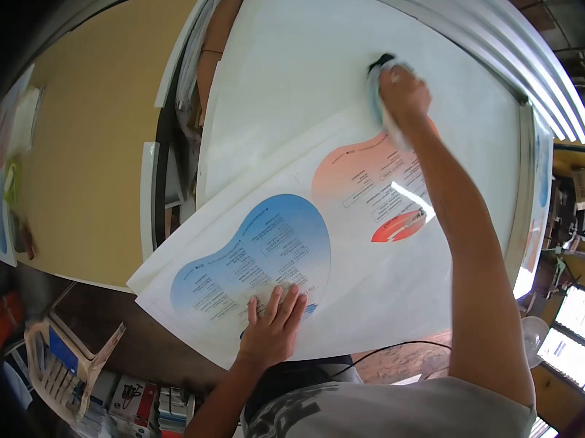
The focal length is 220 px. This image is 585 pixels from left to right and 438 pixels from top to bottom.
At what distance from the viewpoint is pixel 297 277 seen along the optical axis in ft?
1.23

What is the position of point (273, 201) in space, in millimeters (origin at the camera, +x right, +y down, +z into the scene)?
(-30, -26, 345)

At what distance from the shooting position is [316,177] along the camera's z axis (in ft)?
1.15

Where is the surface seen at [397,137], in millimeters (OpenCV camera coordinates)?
(179, -145, 339)

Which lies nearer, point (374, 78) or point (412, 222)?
point (374, 78)

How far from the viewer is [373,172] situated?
1.195 ft

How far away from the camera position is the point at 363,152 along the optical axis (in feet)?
1.17

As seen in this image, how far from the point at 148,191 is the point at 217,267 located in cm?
18.9

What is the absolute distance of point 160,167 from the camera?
378mm

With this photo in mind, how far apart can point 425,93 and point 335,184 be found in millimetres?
232

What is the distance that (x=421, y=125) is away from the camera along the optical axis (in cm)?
28.9

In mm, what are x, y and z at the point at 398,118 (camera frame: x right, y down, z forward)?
(171, -171, 317)

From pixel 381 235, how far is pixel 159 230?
43.8 centimetres

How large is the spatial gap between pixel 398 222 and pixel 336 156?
17.2 centimetres

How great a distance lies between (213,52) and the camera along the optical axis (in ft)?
1.12

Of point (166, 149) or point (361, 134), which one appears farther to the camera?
point (166, 149)

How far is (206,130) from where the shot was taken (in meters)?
0.31

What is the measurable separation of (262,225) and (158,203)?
0.23 metres

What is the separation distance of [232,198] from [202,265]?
0.12m

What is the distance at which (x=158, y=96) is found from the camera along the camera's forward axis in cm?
31.2
